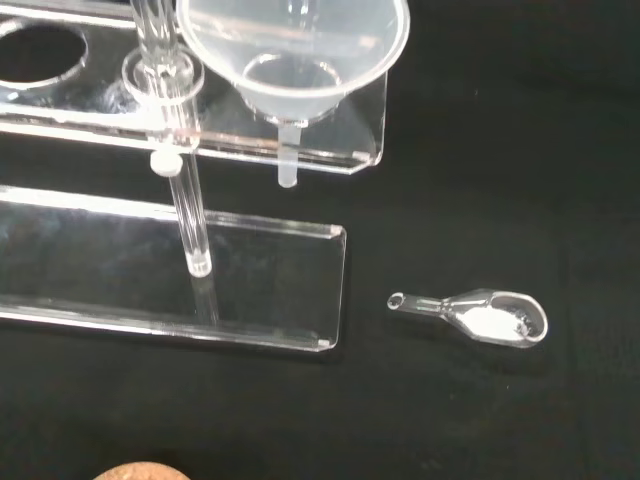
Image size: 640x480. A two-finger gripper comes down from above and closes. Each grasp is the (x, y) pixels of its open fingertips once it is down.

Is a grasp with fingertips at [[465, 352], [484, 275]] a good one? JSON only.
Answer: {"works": true}

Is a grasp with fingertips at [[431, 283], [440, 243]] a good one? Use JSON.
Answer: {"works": false, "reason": "misses"}

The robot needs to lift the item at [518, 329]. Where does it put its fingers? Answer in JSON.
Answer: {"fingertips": [[481, 340], [488, 286]]}

